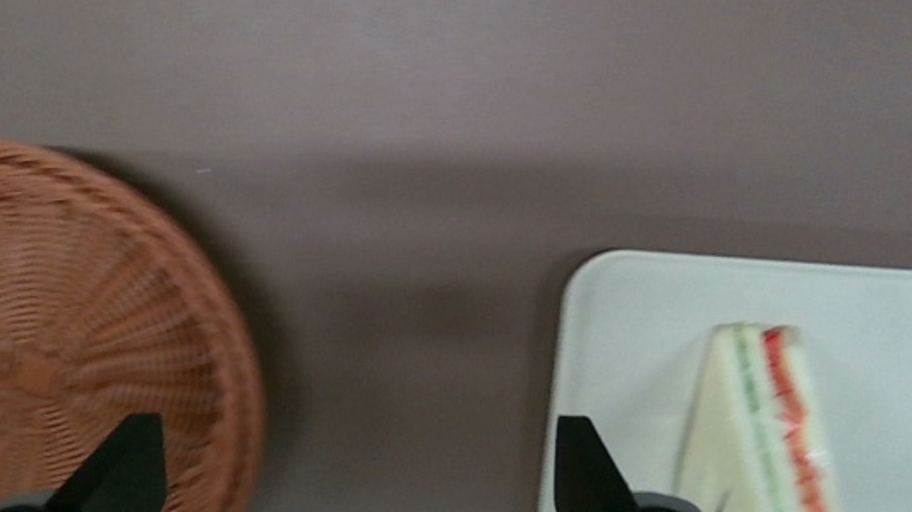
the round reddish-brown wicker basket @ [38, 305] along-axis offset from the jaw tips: 236 millimeters
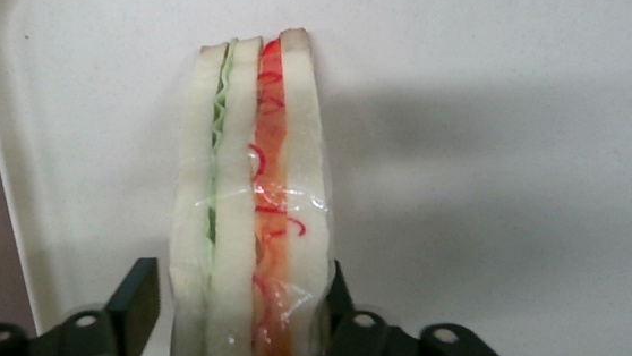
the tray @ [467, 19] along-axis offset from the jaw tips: 35 millimeters
